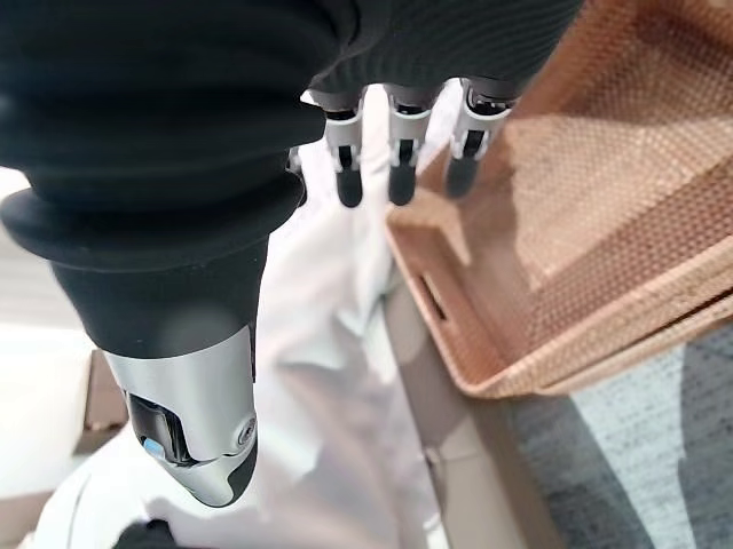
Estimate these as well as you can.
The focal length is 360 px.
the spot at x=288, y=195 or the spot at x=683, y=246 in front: the spot at x=288, y=195
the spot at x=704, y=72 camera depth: 361 millimeters
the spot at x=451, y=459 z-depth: 386 millimeters
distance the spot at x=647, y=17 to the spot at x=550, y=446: 529 millimeters
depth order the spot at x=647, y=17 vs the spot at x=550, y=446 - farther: the spot at x=550, y=446
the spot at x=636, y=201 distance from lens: 391 millimeters
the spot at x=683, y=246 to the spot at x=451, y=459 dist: 311 millimeters
